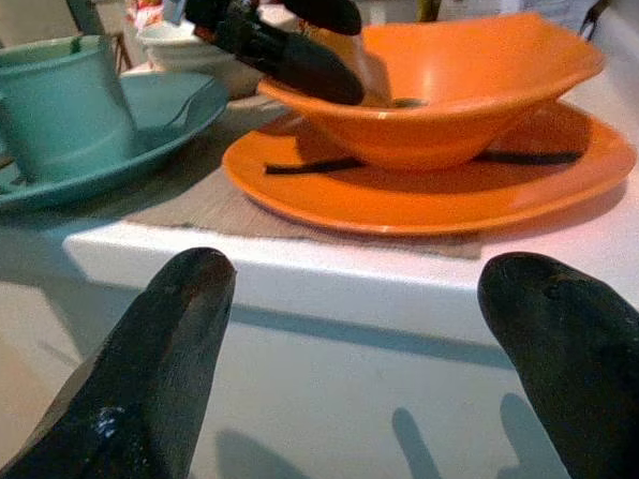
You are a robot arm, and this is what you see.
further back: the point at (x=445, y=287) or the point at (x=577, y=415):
point at (x=445, y=287)
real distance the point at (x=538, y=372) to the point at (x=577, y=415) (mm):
11
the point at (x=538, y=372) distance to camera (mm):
82
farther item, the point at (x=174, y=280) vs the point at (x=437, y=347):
point at (x=437, y=347)
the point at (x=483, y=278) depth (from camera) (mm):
100
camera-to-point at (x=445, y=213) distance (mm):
200
